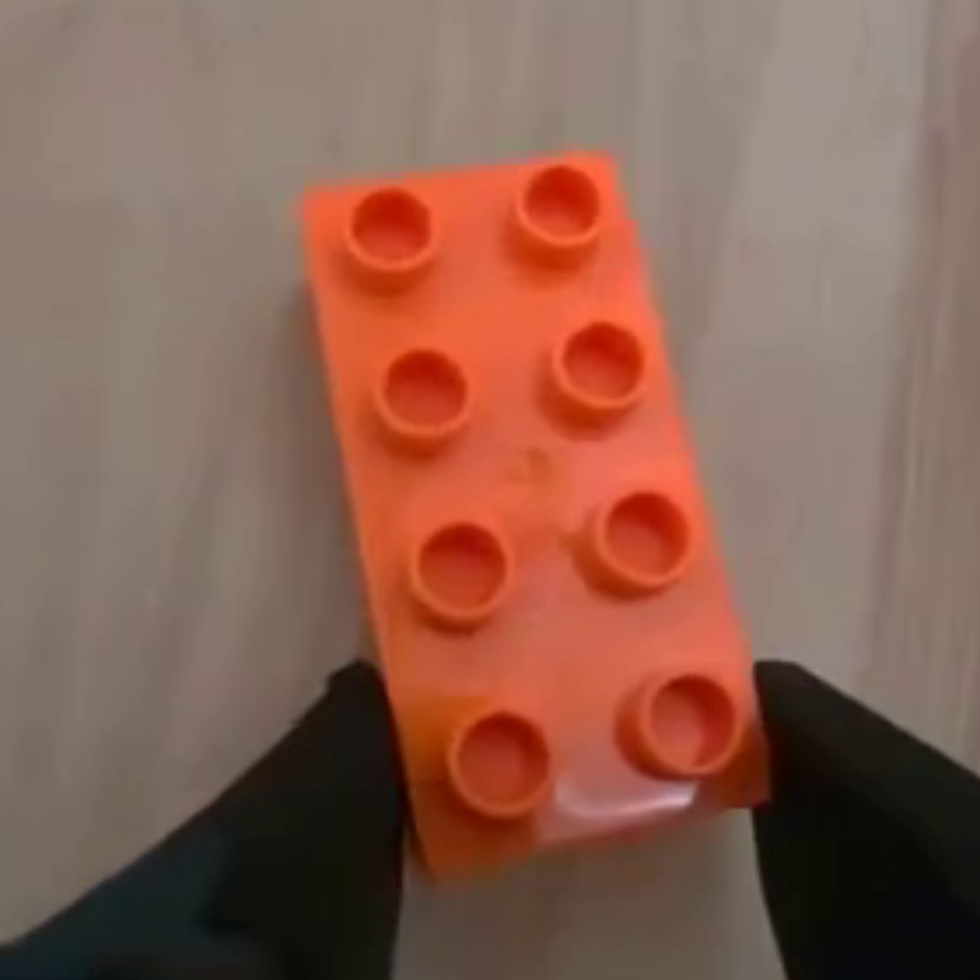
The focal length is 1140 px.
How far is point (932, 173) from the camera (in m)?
0.137
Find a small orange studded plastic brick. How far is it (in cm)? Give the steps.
Position in the image: (551, 600)
Endpoints: (466, 173), (600, 835)
Apparent span = √((600 − 466)² + (835 − 173)²) = 675 px
True span ≈ 6.2 cm
Distance from the camera = focal length × true span ÷ apparent span = 1140 × 6.2 ÷ 675 = 10.5 cm
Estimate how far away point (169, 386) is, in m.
0.119
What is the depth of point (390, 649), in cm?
9.6
